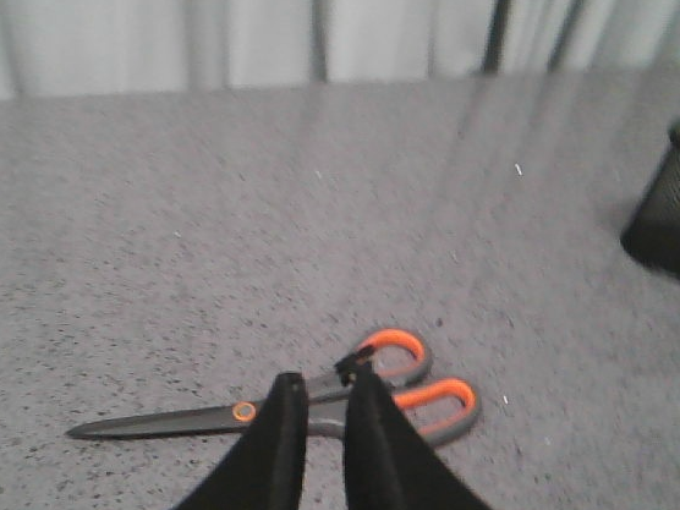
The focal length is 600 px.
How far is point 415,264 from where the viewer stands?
0.424 meters

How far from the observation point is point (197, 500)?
0.238 feet

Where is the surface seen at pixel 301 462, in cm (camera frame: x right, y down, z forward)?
(-0.6, 3.3, 9.7)

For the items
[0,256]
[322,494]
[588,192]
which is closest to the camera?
[322,494]

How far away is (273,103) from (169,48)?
0.112 m

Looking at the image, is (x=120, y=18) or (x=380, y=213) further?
(x=120, y=18)

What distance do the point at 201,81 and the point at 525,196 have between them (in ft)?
1.123

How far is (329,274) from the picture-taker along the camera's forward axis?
0.405 metres

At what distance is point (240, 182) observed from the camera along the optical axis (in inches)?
19.06

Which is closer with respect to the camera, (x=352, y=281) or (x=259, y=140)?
(x=352, y=281)

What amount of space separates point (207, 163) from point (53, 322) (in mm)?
203

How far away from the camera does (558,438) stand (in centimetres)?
31.8

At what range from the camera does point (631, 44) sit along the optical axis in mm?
864

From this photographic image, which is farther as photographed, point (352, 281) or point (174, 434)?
point (352, 281)

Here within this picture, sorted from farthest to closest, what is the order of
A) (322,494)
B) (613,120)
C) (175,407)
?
(613,120) → (175,407) → (322,494)

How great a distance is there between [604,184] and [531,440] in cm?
31.9

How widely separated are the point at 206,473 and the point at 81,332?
29.2 centimetres

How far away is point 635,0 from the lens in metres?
0.829

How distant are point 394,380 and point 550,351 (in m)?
0.110

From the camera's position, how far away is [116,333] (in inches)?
13.44

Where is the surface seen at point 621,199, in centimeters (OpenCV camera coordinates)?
(24.5, -4.8, 53.2)

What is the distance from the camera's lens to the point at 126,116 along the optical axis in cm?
55.1

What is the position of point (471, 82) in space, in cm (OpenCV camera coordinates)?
(15.9, -20.9, 73.3)
